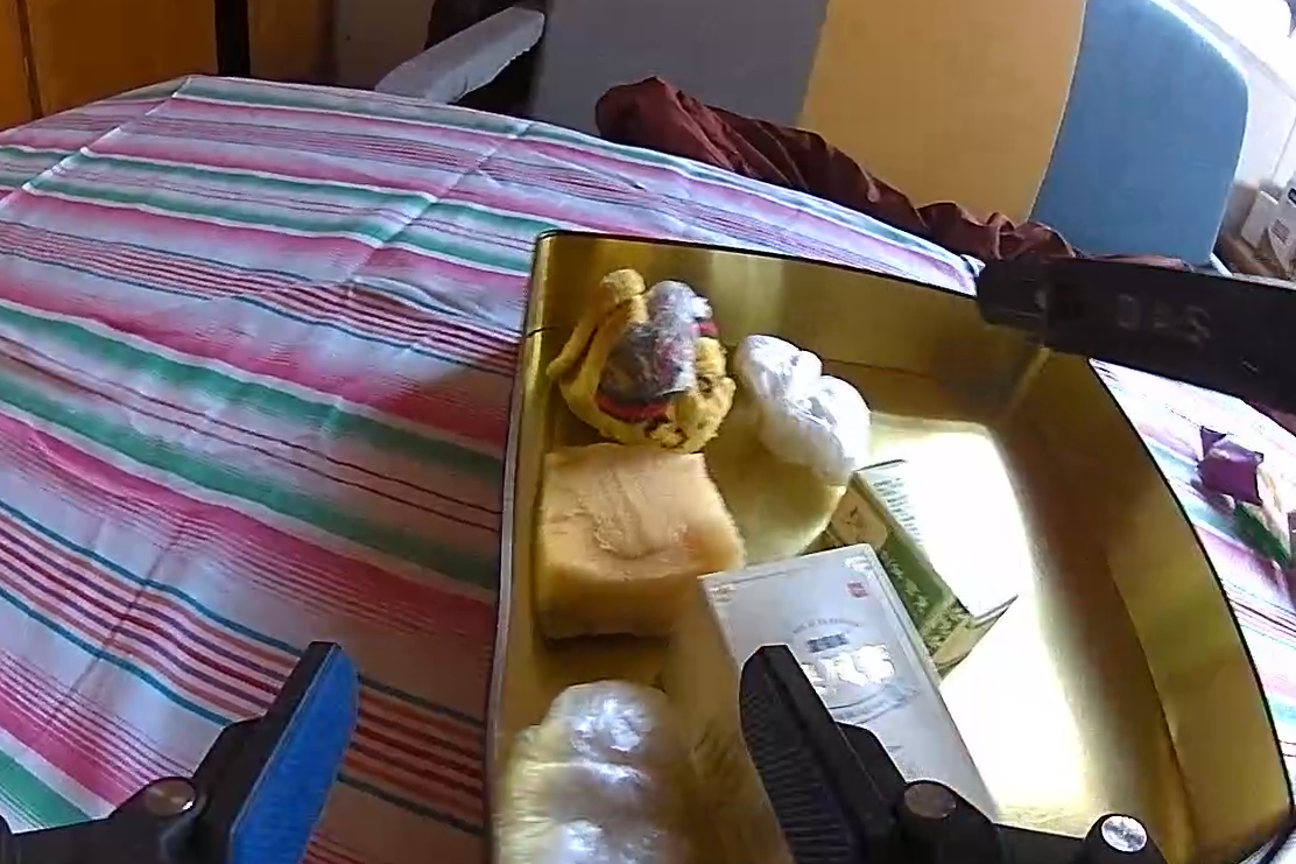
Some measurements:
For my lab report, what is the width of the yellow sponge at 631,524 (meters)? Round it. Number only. 0.06
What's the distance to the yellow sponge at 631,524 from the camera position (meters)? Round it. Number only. 0.20
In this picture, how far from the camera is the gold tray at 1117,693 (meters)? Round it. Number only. 0.21
